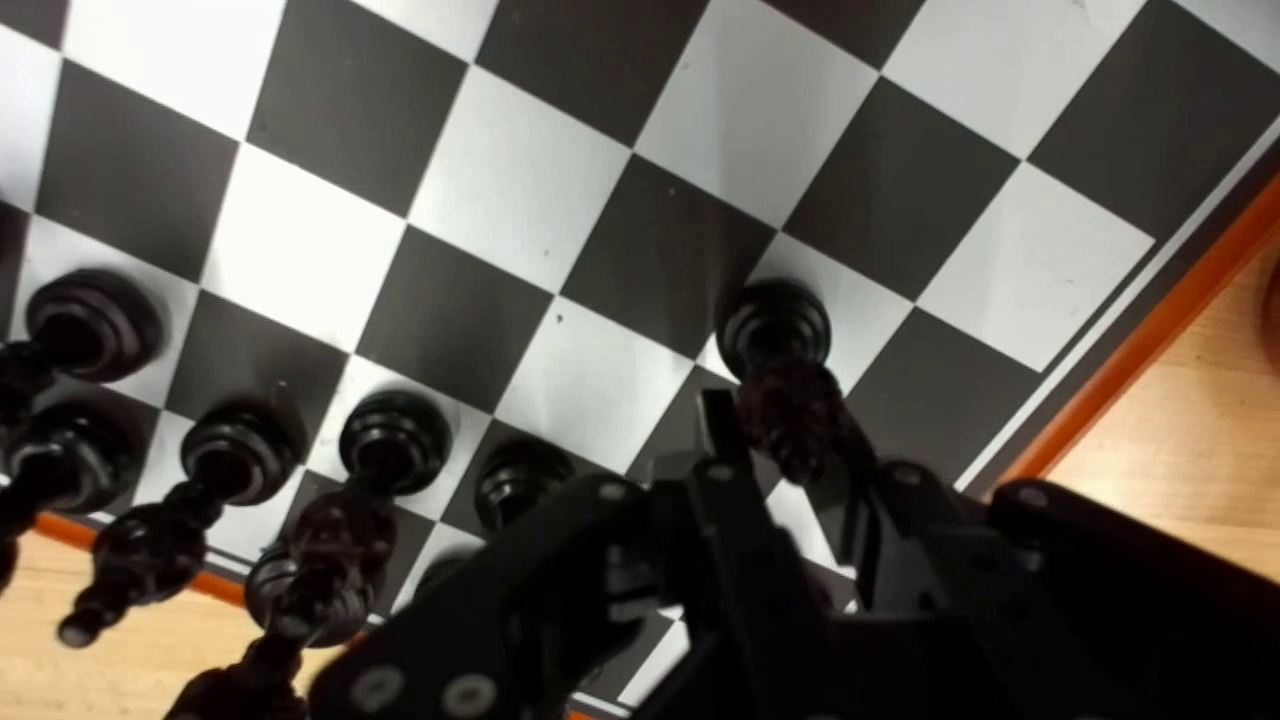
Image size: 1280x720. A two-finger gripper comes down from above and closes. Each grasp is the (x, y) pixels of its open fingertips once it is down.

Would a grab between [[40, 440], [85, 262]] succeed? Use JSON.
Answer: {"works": false, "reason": "misses"}

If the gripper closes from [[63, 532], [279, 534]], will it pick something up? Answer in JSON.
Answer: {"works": true}

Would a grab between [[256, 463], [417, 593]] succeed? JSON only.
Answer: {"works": true}

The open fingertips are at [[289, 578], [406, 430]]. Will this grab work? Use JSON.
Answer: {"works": true}

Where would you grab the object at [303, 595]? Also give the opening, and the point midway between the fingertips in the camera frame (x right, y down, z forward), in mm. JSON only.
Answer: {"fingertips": [[310, 449], [402, 584]], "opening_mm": 40, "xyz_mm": [-64, 36, 166]}

